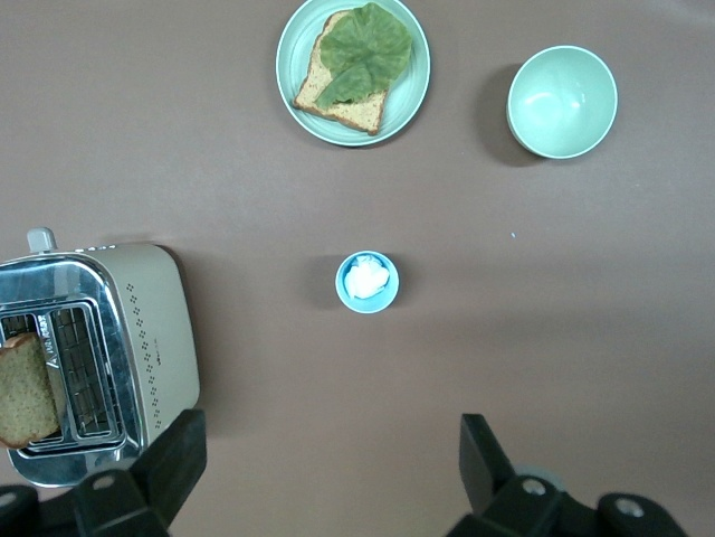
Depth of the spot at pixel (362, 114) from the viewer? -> 0.561 m
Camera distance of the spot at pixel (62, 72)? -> 0.580 m
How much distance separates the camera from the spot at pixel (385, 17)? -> 0.543 m
